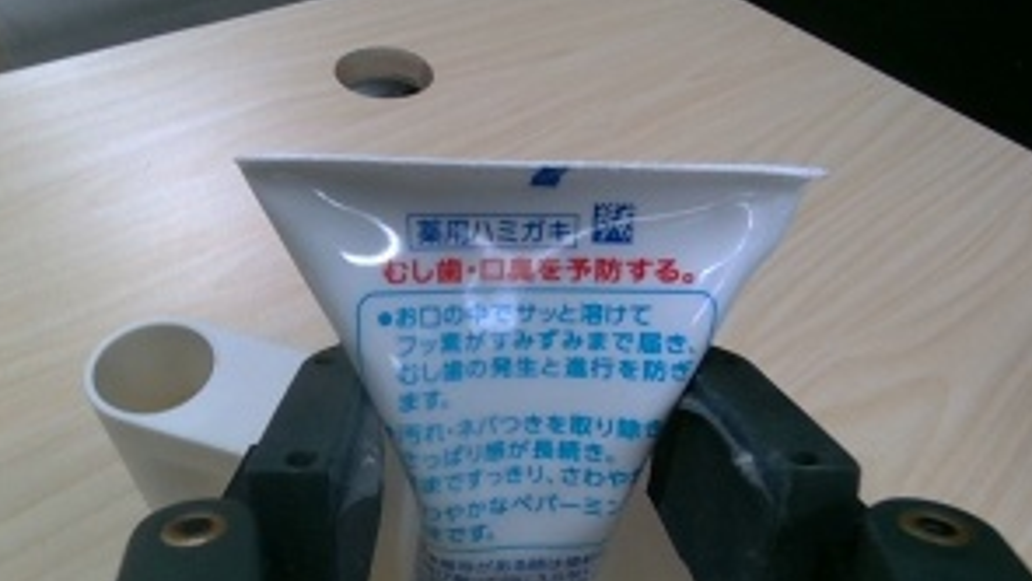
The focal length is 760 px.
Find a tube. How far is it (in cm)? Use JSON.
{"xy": [526, 285], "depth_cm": 8.3}
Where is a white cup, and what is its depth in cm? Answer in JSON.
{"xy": [187, 379], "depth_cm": 13.3}
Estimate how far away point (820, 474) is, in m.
0.072
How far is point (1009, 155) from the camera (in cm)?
38.6
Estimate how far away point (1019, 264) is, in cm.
32.6
